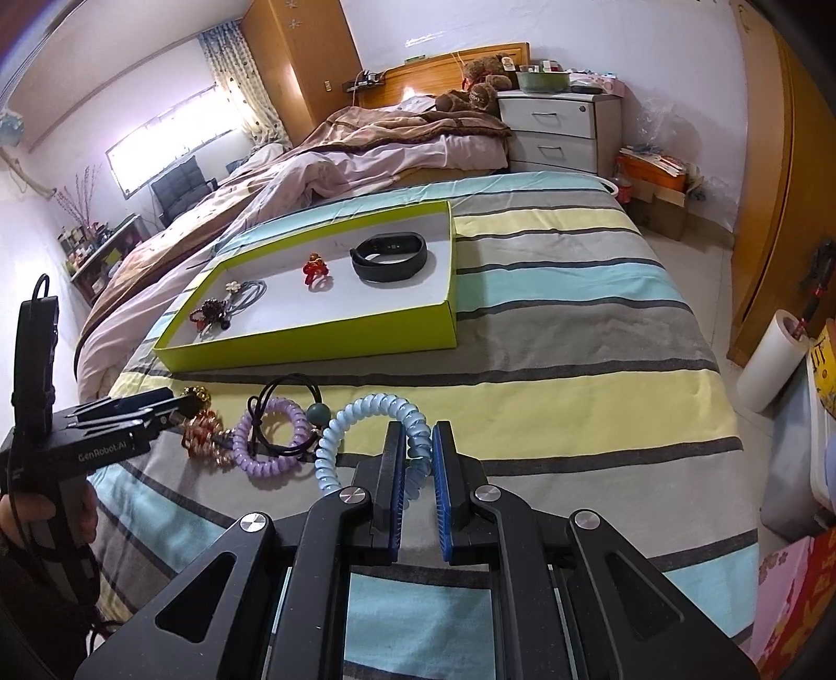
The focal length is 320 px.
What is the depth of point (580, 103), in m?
0.732
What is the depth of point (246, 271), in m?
0.335
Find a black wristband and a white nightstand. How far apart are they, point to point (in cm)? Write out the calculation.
Black wristband: pixel (407, 241), depth: about 26.6 cm
White nightstand: pixel (567, 131), depth: about 85.0 cm
Offset in the image plane: about 87.9 cm
Depth offset = 85.0 - 26.6 = 58.4 cm
Straight-line distance = sqrt(offset in the image plane^2 + depth offset^2) = sqrt(87.9^2 + 58.4^2) = 105.5 cm
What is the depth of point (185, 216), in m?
1.454
